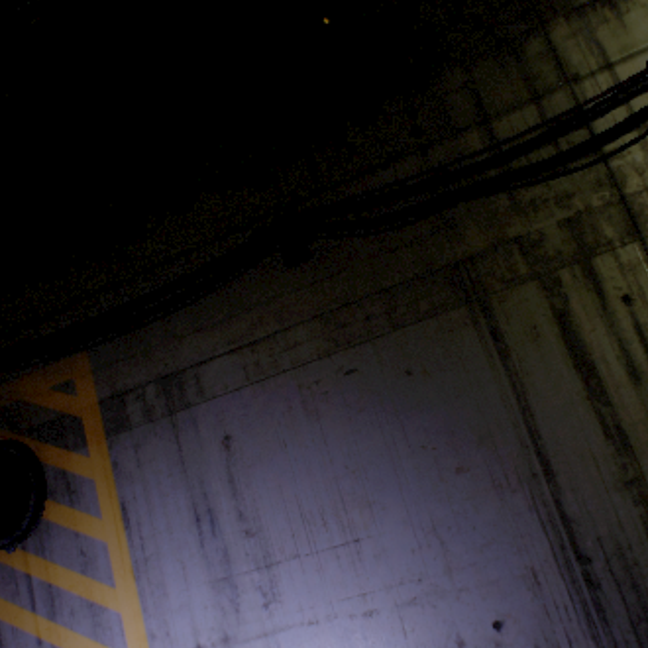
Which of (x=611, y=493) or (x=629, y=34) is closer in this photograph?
(x=611, y=493)

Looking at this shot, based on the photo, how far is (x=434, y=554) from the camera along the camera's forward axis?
385cm

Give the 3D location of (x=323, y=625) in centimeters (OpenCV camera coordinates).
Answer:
(-1, 192, 401)

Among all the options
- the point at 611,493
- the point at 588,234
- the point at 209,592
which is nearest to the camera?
the point at 611,493

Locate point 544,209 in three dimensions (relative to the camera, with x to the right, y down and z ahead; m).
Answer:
(1.38, -0.72, 3.95)

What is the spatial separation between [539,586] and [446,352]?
4.78 ft

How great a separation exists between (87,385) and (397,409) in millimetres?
2451

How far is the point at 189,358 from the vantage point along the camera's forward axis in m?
4.61

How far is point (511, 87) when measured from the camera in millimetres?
4137

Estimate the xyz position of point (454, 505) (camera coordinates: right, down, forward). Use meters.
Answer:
(0.80, 1.11, 3.86)

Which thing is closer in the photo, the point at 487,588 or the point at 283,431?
the point at 487,588

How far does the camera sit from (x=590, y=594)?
140 inches

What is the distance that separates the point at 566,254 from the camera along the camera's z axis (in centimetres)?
387

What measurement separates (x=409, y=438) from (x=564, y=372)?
103 cm

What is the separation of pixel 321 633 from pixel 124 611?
148 centimetres

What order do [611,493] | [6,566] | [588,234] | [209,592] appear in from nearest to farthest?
[611,493], [588,234], [209,592], [6,566]

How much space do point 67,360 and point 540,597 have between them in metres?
3.77

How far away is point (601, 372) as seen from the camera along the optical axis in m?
3.71

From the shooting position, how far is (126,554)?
453cm

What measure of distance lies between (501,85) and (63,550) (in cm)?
457

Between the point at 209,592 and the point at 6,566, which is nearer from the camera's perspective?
the point at 209,592

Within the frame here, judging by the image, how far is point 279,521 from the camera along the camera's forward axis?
165 inches

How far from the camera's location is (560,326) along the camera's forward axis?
382cm
